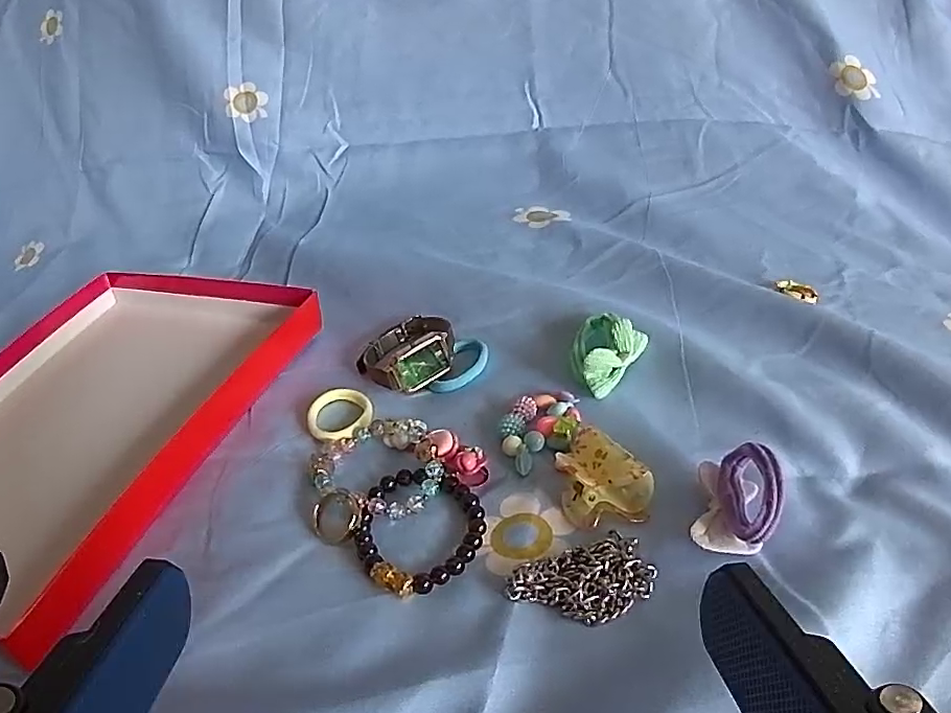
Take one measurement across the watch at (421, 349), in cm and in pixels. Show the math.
True size: about 5.2 cm
Edge pixels: (373, 379), (453, 330)
Size in pixels = sqrt((453 - 373)^2 + (379 - 330)^2) = 94 px
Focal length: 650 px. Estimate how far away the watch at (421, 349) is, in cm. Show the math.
Distance from the camera = focal length * true size / size in pixels = 650 * 5.2 / 94 = 36.0 cm
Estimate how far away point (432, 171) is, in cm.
56.2
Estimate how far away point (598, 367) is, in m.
0.311
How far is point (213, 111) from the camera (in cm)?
58.5
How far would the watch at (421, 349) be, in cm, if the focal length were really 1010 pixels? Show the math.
Distance from the camera = focal length * true size / size in pixels = 1010 * 5.2 / 94 = 55.9 cm
